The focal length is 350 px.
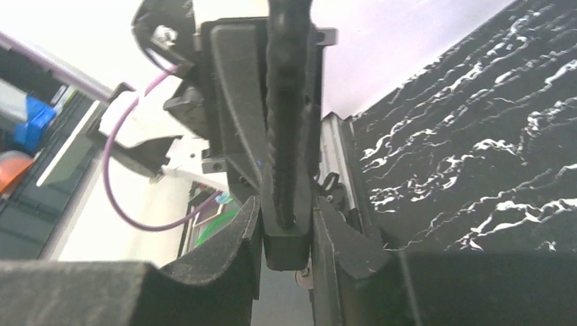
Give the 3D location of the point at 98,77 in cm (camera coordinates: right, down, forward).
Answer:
(-41.2, -18.6, 75.3)

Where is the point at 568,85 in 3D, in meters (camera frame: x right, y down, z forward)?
(0.381, -0.105, 0.461)

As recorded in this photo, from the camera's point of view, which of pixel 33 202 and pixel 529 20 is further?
pixel 33 202

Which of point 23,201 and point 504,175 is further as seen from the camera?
point 23,201

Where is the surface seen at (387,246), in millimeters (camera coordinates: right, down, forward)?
(156, 131, 548)

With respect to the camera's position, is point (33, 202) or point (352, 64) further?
point (33, 202)

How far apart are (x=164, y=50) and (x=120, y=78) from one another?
57.5 cm

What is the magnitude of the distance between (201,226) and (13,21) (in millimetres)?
670

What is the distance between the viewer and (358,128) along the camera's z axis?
753 millimetres

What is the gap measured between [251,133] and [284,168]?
8.0 cm

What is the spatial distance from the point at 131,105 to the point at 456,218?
0.456 meters

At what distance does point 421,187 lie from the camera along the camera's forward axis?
0.556 meters

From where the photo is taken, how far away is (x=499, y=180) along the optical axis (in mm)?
467

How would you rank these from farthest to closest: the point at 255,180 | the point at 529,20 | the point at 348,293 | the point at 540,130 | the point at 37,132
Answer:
the point at 37,132 > the point at 529,20 > the point at 540,130 > the point at 255,180 > the point at 348,293

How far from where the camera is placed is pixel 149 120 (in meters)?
0.414

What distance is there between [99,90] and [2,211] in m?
1.793

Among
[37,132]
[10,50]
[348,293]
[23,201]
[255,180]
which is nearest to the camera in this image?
[348,293]

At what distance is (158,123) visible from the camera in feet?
1.350

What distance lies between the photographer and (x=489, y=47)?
23.49 inches

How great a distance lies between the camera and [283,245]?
119 millimetres

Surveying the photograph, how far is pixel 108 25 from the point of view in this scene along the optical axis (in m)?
0.677

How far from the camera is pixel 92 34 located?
2.255 feet

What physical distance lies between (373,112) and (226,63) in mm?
608
